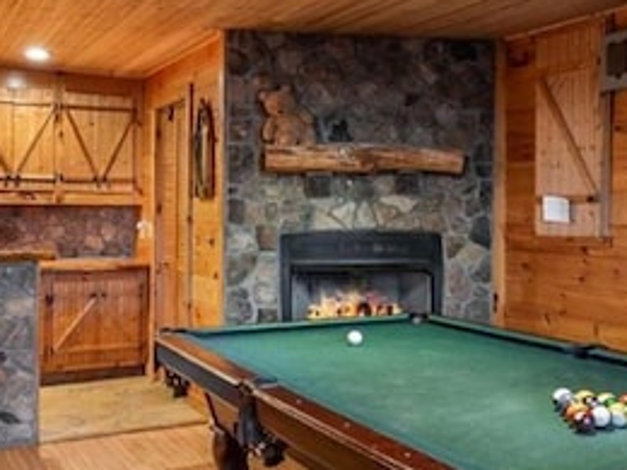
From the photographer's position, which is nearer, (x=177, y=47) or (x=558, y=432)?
(x=558, y=432)

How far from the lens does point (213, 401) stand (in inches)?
133

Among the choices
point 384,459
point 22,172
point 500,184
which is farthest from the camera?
point 22,172

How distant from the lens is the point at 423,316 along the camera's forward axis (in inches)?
159

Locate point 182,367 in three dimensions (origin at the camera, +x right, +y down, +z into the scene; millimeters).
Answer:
(-476, 493, 3293)

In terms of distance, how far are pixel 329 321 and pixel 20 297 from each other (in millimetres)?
2183

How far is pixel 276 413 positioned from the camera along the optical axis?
2.48 meters

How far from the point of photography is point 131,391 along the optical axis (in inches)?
259

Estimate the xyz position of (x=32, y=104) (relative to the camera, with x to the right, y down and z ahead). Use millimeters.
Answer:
(-2168, -1027, 7038)

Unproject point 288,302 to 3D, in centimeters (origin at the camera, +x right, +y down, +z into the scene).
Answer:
(-14, 41, 524)

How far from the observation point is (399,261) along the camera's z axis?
17.4 feet

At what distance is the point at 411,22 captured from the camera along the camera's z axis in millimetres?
4863

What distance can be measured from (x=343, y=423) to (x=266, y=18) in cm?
316

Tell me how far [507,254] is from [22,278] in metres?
2.90

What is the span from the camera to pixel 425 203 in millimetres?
5359

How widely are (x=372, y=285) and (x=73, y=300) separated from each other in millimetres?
2594

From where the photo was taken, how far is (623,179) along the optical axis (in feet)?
14.2

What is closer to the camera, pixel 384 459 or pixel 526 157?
pixel 384 459

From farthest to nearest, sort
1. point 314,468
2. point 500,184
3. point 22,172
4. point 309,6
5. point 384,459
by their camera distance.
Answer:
point 22,172
point 500,184
point 309,6
point 314,468
point 384,459

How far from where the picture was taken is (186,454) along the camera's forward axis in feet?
16.1

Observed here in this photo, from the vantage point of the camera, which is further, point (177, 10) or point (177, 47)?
point (177, 47)

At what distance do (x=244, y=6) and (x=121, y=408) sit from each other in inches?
117

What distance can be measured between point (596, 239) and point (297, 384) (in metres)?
2.45
